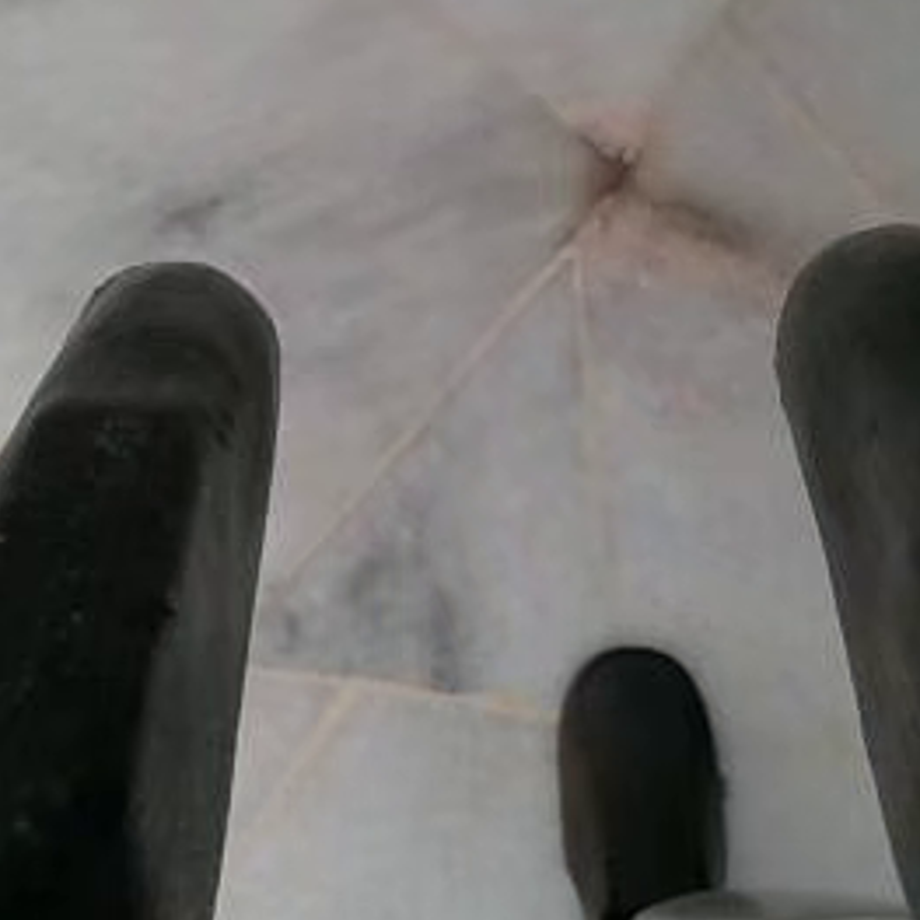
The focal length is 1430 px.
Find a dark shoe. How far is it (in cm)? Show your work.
Position in the image: (645, 795)
Endpoints: (571, 874), (722, 874)
Size in pixels = 722 - 571 = 151 px
Physical size ≈ 6.4 cm
Depth = focal length · physical size / size in pixels = 1430 · 6.4 / 151 = 60.6 cm
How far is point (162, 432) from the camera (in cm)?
7.3
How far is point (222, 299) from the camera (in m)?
0.089
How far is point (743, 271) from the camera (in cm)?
69.1
